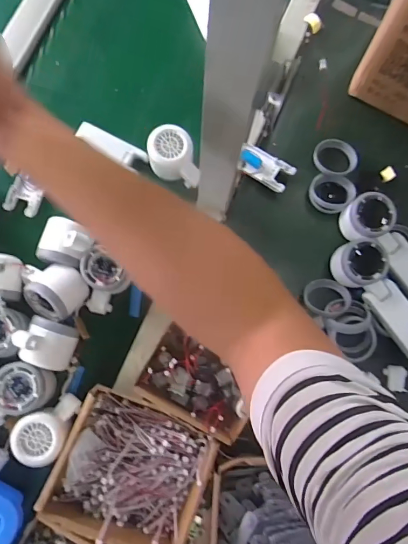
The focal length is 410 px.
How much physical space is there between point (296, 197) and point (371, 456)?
39.7cm

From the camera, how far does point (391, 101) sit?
568 mm

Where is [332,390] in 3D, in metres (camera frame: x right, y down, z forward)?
(0.082, 0.075, 0.254)

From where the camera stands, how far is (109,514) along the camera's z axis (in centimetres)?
45.6

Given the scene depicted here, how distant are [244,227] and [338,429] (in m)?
0.355

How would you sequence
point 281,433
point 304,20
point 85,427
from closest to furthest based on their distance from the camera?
point 281,433, point 85,427, point 304,20

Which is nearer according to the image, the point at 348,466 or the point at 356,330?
the point at 348,466

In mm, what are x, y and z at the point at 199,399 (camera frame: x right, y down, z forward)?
(-5, 158, 496)

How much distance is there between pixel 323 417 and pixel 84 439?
33.8 cm

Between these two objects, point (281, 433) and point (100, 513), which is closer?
point (281, 433)

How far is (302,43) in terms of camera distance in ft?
2.025

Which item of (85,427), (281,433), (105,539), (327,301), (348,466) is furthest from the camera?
(327,301)

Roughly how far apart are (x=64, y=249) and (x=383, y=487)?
0.415 m

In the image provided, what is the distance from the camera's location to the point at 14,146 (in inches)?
11.37

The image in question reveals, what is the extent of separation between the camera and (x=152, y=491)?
47.5 cm

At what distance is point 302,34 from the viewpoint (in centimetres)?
61.8

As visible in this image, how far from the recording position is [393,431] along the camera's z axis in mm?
226

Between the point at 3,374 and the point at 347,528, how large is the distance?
40.7 centimetres

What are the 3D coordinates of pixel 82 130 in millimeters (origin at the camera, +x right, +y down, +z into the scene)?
(-165, -193, 569)

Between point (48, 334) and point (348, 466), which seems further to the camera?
point (48, 334)

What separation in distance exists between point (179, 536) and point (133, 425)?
0.440 ft

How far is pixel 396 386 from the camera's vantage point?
516 millimetres

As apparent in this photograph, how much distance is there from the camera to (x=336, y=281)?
54.0cm
